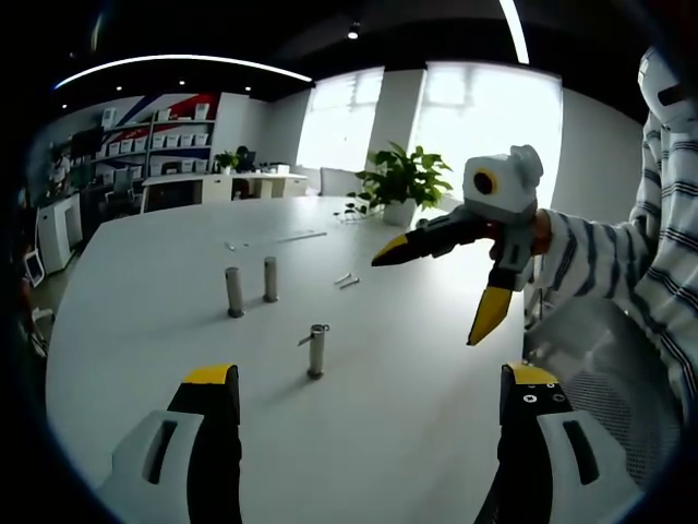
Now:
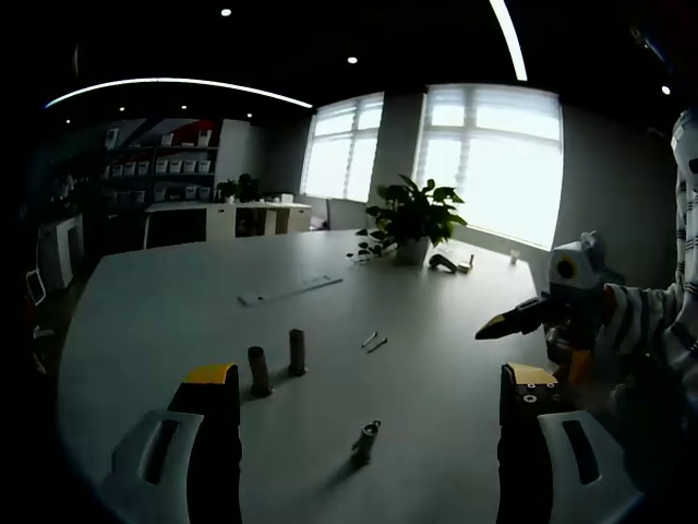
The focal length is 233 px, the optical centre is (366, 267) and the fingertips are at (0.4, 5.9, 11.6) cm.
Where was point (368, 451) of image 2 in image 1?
[319, 361]
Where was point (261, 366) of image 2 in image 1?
[236, 285]
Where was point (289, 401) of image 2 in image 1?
[258, 321]
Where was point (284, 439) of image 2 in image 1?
[247, 352]
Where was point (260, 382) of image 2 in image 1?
[234, 303]
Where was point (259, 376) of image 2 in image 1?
[233, 295]
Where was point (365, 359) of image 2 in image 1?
[336, 293]
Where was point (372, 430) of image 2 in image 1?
[320, 329]
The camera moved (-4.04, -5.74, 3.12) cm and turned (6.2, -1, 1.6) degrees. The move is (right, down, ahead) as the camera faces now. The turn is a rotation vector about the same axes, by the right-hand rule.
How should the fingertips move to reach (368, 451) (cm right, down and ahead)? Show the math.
In image 1: (319, 361)
Lens distortion: too large to triangulate
Depth by eye ≈ 16.6 cm
Right of the camera ≈ 0.1 cm
Down from the camera ≈ 17.1 cm
From the fingertips = (right, down, depth) − fingertips = (0.1, 17.1, 16.6) − (0.4, 5.9, 11.6) = (-0.3, 11.2, 5.0) cm
Between the fingers? no
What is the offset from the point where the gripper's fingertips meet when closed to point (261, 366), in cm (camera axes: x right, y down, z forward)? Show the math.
In image 1: (236, 285)
Lens distortion: too large to triangulate
Depth by eye ≈ 22.3 cm
Right of the camera ≈ -11.7 cm
Down from the camera ≈ 11.0 cm
From the fingertips = (right, down, depth) − fingertips = (-11.7, 11.0, 22.3) − (0.4, 5.9, 11.6) = (-12.1, 5.1, 10.7) cm
Between the fingers? no
